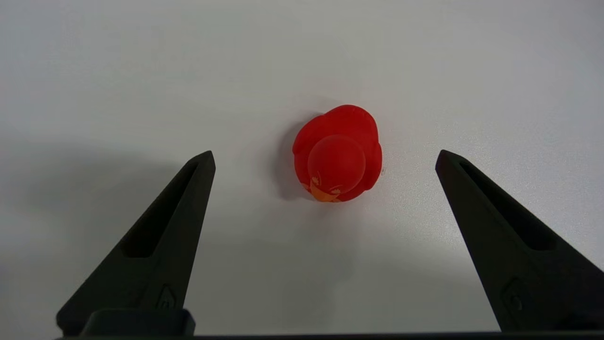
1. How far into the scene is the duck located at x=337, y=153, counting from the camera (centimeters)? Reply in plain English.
From the viewpoint of this photo, the duck located at x=337, y=153 is 13.0 cm away.
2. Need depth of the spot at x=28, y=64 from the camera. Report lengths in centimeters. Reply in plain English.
The range from the camera to the spot at x=28, y=64 is 17.7 cm.
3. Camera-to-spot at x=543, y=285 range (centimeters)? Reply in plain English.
From the lens, the spot at x=543, y=285 is about 6.9 cm away.
